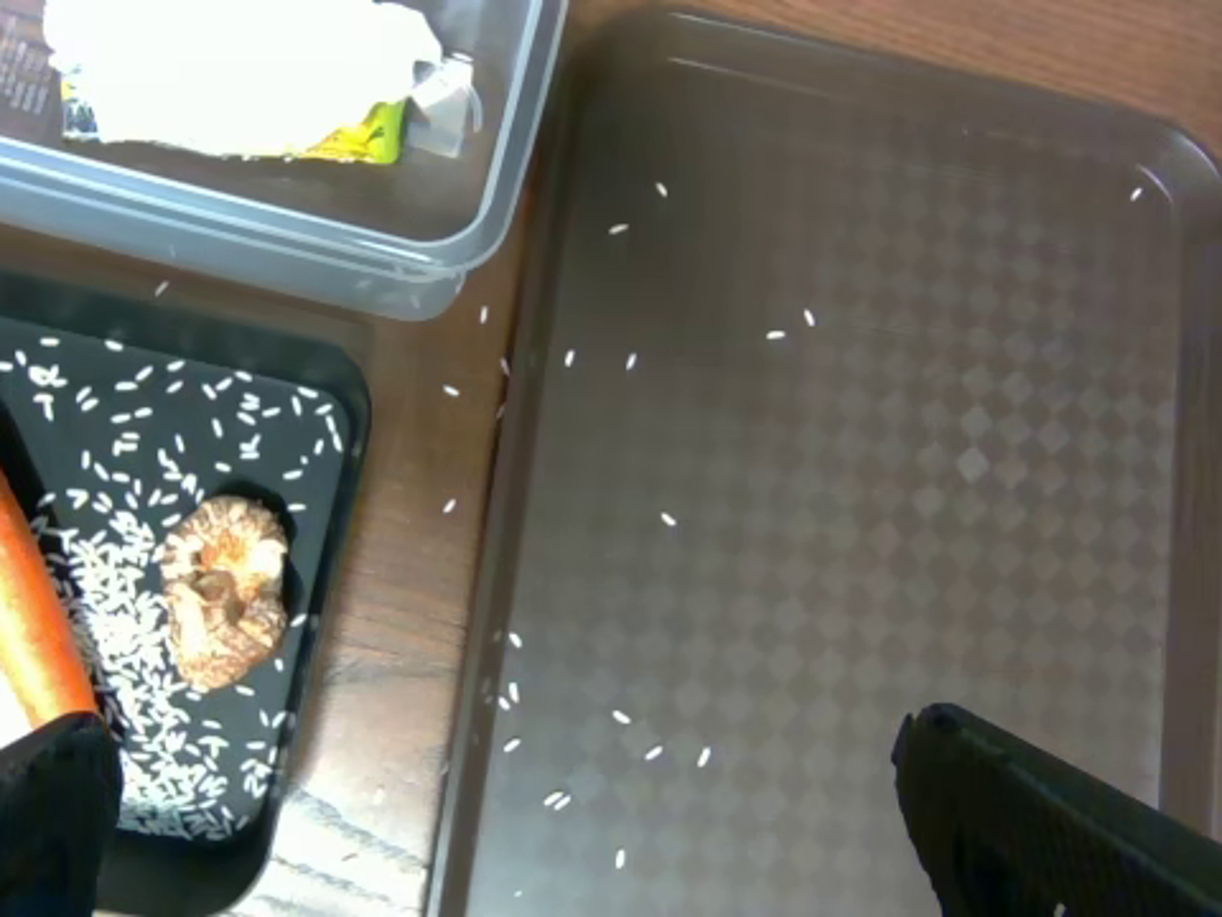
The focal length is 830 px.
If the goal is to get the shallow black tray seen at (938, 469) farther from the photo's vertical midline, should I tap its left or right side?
left
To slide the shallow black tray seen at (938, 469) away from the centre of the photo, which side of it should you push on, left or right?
left
